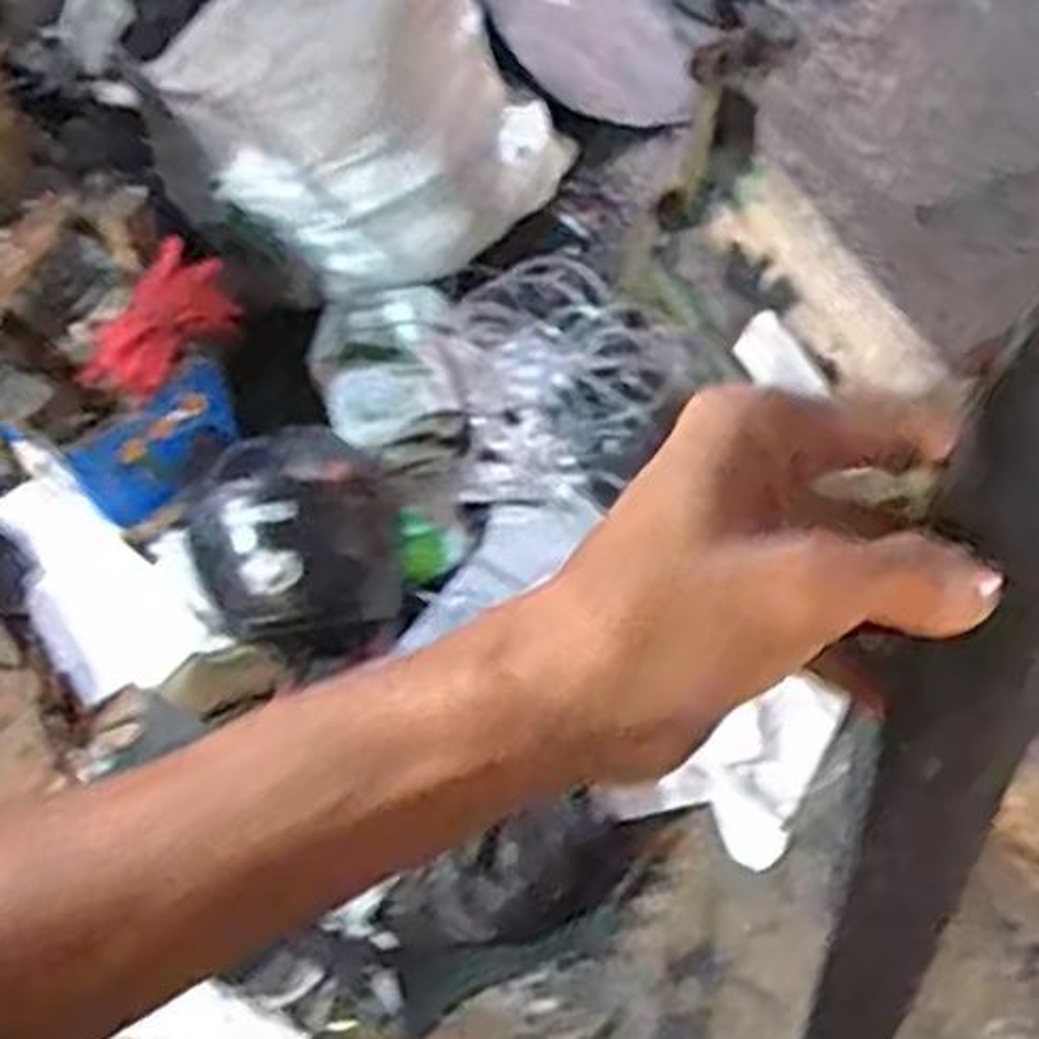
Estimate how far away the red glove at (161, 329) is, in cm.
159.0
